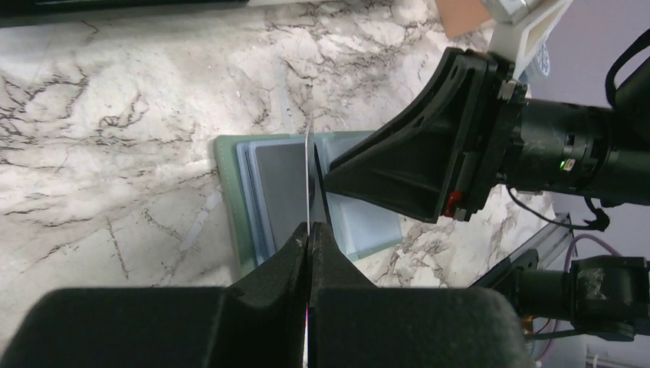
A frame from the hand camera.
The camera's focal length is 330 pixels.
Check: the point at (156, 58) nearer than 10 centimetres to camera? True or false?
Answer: false
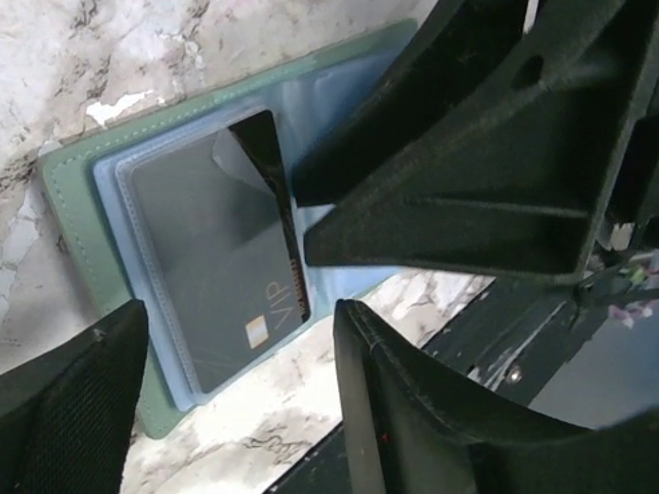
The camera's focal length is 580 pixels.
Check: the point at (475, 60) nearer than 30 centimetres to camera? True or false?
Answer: true
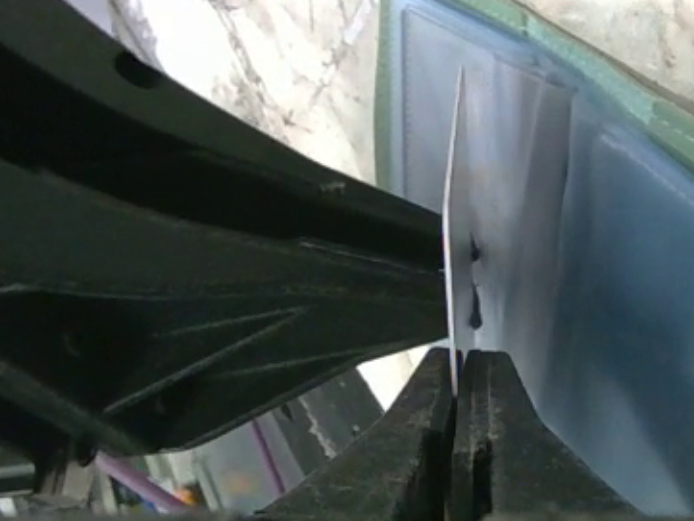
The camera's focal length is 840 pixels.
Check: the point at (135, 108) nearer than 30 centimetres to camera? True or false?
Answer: true
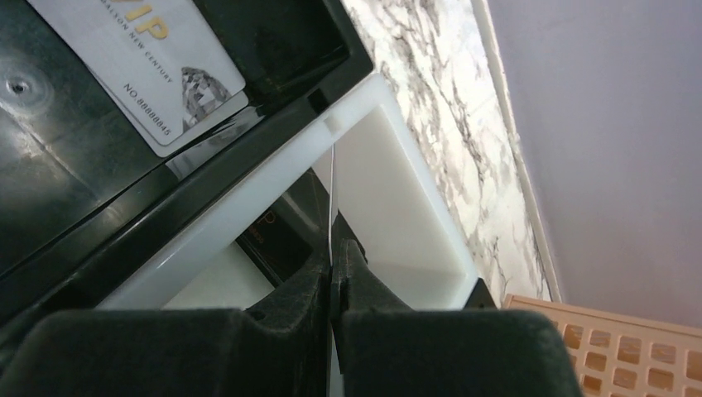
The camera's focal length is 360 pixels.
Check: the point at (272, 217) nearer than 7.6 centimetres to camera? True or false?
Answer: false
